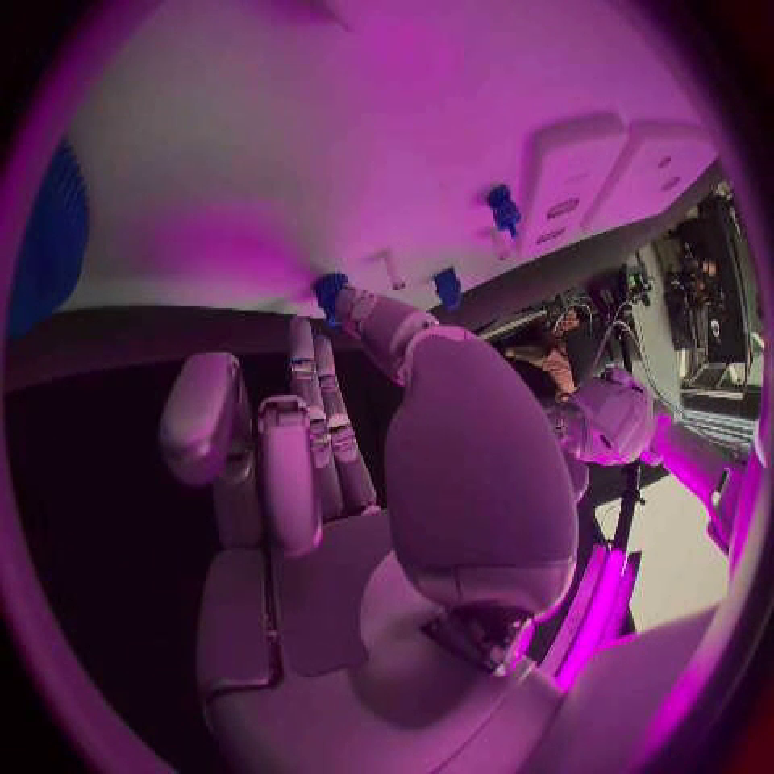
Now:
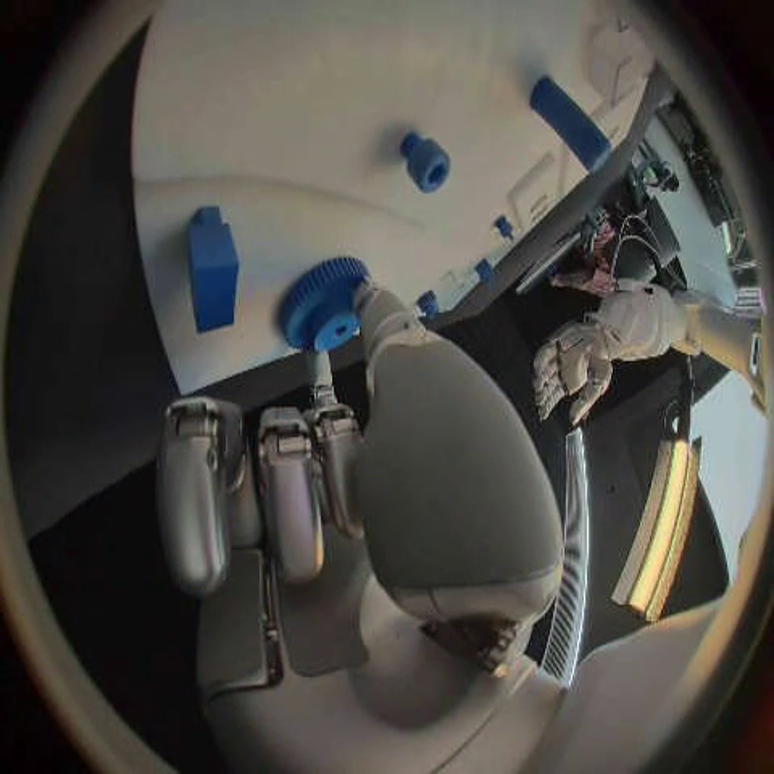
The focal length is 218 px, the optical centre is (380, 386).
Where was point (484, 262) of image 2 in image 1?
[451, 274]
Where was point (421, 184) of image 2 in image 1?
moved
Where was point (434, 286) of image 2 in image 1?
[352, 268]
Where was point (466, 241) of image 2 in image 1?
[428, 186]
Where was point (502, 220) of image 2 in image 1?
[505, 193]
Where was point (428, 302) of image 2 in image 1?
[331, 292]
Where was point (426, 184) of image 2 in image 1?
moved
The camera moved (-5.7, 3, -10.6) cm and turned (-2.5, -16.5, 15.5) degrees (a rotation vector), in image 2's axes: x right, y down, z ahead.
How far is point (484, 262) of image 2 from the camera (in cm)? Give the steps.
Same point in image 1: (451, 274)
Lens distortion: too large to triangulate
Depth by eye: about 24.6 cm
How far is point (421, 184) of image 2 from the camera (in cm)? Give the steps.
Same point in image 1: it moved, so can't triangulate
Depth by eye: about 5.8 cm
